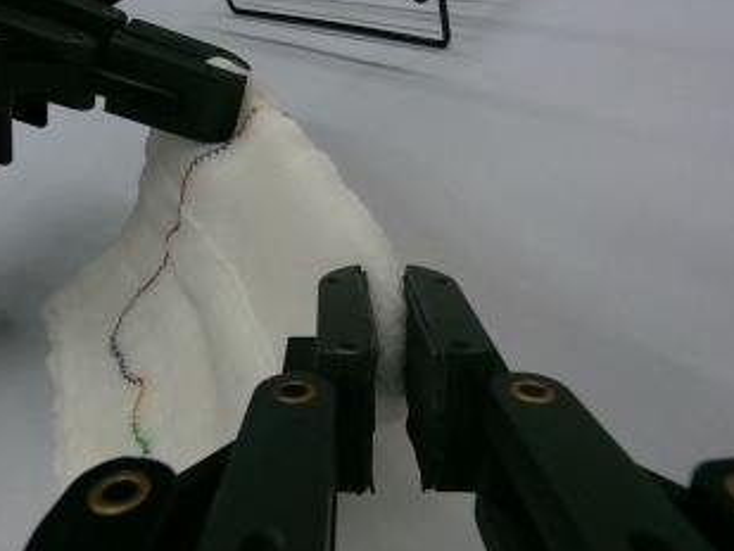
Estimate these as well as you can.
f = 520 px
Depth to the spot at pixel (27, 309), please.
Options: 24 centimetres | 49 centimetres
-> 24 centimetres
Measure the straight-line distance from the fabric at (229, 286) to the spot at pixel (459, 507).
Options: 19 centimetres | 2 centimetres | 9 centimetres | 4 centimetres
-> 9 centimetres
How far back from the lens is the fabric at (229, 286)?
Options: 15 centimetres | 31 centimetres | 22 centimetres | 45 centimetres
-> 15 centimetres
What's the distance to the spot at pixel (533, 210) from the camera position?
Options: 38 centimetres | 11 centimetres | 21 centimetres | 71 centimetres
-> 21 centimetres
